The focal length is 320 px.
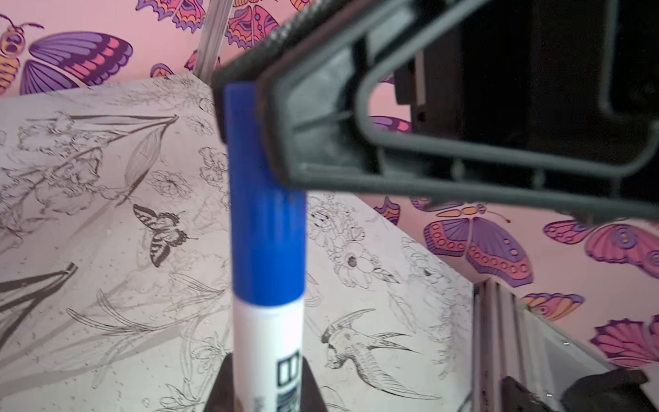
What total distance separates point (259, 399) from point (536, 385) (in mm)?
591

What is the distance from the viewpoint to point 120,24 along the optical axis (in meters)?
0.472

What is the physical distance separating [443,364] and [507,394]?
8.4cm

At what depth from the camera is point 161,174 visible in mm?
423

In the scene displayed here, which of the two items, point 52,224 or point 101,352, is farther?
point 52,224

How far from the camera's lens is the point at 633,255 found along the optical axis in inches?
23.63

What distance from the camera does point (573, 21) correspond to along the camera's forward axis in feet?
0.220

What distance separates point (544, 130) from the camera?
0.077 meters

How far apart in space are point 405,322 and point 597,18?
1.503ft

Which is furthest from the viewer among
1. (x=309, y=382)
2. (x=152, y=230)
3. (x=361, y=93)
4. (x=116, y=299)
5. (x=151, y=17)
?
(x=151, y=17)

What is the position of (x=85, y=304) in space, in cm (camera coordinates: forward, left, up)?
(26.4, 22.6, -8.7)

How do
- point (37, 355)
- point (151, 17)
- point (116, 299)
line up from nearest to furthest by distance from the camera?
point (37, 355) < point (116, 299) < point (151, 17)

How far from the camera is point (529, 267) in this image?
0.660 meters

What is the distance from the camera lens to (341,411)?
342 mm

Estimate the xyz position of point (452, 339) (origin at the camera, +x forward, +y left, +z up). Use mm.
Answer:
(513, -167, -176)

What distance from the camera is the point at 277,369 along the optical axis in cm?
6.0

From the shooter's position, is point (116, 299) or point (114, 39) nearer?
point (116, 299)

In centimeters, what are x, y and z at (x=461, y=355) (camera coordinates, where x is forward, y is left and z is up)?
(49.9, -17.3, -19.1)

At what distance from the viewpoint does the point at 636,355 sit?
65.8cm

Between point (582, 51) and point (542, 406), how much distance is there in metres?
0.550

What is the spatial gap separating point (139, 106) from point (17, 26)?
18.7 cm

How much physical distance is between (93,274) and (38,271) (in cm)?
4.7
